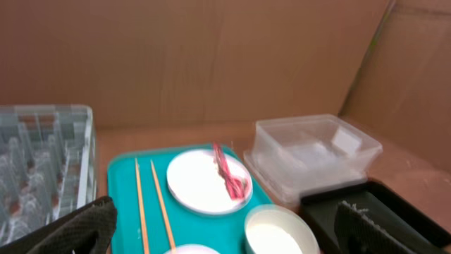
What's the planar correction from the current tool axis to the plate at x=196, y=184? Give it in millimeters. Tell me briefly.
Shift 64mm to the left and 253mm down.
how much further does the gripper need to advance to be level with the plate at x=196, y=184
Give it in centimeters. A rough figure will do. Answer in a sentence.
Counting only the direction the gripper points, the plate at x=196, y=184 is ahead of the jaw tips by 32cm.
